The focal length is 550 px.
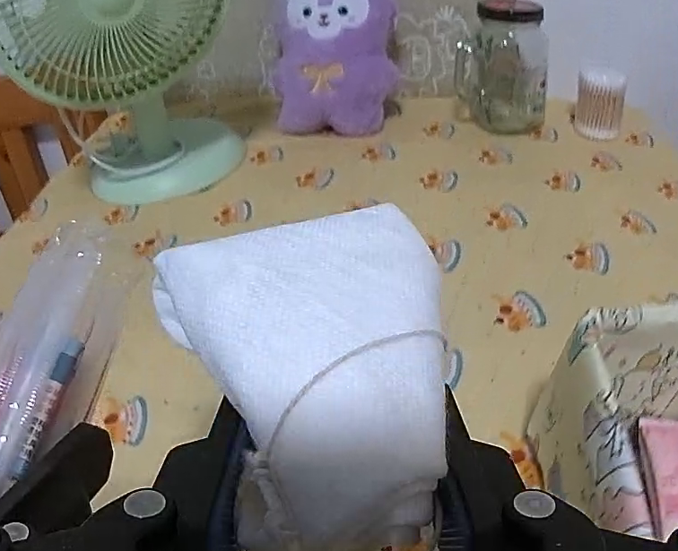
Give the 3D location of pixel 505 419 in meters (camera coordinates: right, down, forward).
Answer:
(0.092, 0.080, 0.290)

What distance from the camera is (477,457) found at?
0.296 feet

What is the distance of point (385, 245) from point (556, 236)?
335 millimetres

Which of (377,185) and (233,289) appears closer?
(233,289)

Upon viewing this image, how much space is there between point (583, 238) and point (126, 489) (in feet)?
1.221

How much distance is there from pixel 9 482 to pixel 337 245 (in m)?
0.093

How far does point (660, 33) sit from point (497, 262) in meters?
0.456

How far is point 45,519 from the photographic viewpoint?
96 millimetres

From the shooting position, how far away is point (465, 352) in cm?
33.3

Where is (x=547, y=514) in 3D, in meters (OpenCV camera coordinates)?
(0.031, 0.036, 0.073)

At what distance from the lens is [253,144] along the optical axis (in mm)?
600

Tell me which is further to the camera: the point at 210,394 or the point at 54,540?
the point at 210,394

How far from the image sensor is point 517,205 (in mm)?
458

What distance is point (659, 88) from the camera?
618mm

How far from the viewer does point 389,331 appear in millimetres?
100

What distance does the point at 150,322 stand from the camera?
14.88 inches

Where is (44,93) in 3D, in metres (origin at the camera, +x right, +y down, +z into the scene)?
(-0.247, -0.151, 0.398)

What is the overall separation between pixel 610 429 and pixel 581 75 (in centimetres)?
49.0

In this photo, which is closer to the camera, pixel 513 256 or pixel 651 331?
pixel 651 331

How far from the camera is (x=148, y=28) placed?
0.392 metres

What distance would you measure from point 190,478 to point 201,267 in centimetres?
4.6

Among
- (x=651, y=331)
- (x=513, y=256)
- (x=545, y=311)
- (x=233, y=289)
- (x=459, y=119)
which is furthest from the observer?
(x=459, y=119)

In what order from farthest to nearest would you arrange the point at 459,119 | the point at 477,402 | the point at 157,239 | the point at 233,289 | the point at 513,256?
the point at 459,119 > the point at 157,239 > the point at 513,256 > the point at 477,402 > the point at 233,289
